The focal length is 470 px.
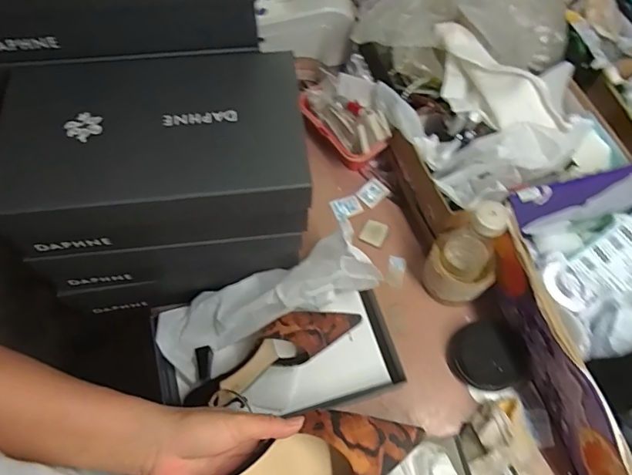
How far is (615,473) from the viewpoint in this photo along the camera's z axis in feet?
1.620

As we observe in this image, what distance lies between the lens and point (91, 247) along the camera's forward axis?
498 millimetres

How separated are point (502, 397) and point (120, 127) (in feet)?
1.861

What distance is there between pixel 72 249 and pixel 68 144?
10.9 centimetres

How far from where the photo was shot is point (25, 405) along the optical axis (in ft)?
1.150

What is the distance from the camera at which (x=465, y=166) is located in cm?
66.3

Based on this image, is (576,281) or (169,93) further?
(576,281)

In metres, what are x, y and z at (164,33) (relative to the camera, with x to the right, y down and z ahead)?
(-0.159, -0.213, 0.496)

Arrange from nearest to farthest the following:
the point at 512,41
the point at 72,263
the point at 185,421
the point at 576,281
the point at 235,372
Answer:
the point at 185,421 → the point at 72,263 → the point at 235,372 → the point at 576,281 → the point at 512,41

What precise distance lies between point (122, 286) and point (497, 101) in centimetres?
56.5

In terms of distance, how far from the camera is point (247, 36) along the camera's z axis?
0.517 metres

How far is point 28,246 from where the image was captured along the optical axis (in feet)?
1.570

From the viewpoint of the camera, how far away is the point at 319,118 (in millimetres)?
778

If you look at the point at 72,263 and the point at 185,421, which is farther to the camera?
the point at 72,263

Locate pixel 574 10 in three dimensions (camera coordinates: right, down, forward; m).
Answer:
(0.499, -0.438, 0.914)

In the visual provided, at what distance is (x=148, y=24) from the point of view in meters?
0.481

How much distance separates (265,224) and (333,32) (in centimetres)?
47.2

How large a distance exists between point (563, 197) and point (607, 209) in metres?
0.125

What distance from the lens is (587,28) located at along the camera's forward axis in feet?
2.856

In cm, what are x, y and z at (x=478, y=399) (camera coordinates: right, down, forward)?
(21.5, 21.5, 62.8)

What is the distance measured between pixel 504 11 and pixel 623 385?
55.2 centimetres

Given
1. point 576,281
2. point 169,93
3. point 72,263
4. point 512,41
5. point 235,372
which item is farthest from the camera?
point 512,41

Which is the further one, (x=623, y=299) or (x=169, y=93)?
(x=623, y=299)
